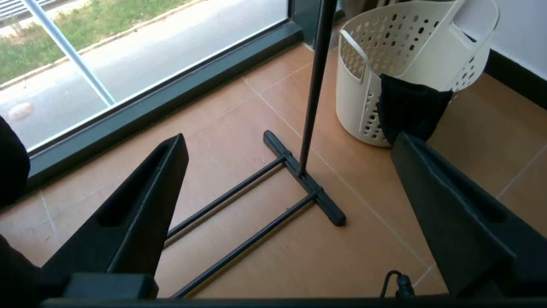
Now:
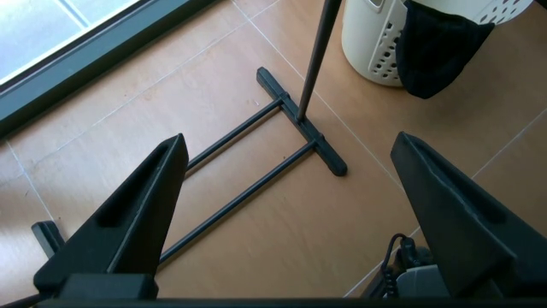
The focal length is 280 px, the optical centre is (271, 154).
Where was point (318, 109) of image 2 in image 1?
[317, 165]
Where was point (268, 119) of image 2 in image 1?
[273, 174]
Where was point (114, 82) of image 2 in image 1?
[140, 142]
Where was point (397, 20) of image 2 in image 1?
[375, 89]
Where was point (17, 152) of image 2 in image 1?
[47, 200]
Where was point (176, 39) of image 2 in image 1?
[196, 109]
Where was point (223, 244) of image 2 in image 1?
[227, 290]
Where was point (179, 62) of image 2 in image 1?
[198, 127]
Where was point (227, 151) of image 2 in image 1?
[235, 202]
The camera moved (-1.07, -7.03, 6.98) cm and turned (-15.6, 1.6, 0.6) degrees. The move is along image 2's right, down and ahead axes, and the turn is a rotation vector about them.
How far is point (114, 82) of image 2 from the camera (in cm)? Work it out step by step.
Match in image 1: (140, 142)
Lens distortion: small
With the camera's turn undone = (140, 142) rotated by (15.6, -1.6, -0.6) degrees = (123, 64)
Parallax in y = 64 - 82 = -18 px
Pixels from centre = 64 - 154 = -90 px
Depth = (focal length * move down - pixels from centre * move ahead) / parallax = (280 * (-7.03) - (-90) * 6.98) / (-18) = (-1968.4 - (-628.2)) / (-18) = -1340.2 / (-18) = 74.5 cm
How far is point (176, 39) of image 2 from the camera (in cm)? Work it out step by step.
Match in image 1: (196, 109)
Lens distortion: small
With the camera's turn undone = (196, 109) rotated by (15.6, -1.6, -0.6) degrees = (180, 25)
Parallax in y = 25 - 39 = -14 px
Pixels from centre = 25 - 154 = -129 px
Depth = (focal length * move down - pixels from centre * move ahead) / parallax = (280 * (-7.03) - (-129) * 6.98) / (-14) = (-1968.4 - (-900.42)) / (-14) = -1067.98 / (-14) = 76.3 cm
